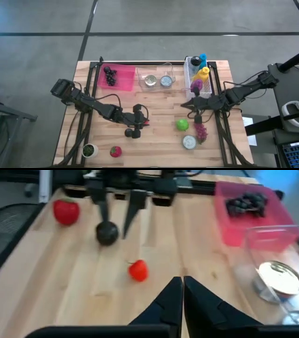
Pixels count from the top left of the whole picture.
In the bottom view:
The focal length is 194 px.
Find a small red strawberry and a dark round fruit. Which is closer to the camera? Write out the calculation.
Small red strawberry: pixel (137, 269), depth ≈ 38.7 cm
Dark round fruit: pixel (107, 233), depth ≈ 43.9 cm
Compare the depths: 38.7 < 43.9
Closer to the camera: small red strawberry
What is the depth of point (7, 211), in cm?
97.0
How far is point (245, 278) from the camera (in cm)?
43.8
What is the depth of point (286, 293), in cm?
36.3
